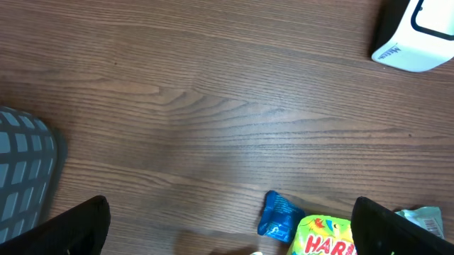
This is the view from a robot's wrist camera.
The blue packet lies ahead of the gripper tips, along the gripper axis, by 157mm.
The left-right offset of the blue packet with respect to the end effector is 75mm to the right.
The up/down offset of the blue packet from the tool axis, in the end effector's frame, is 171mm down.
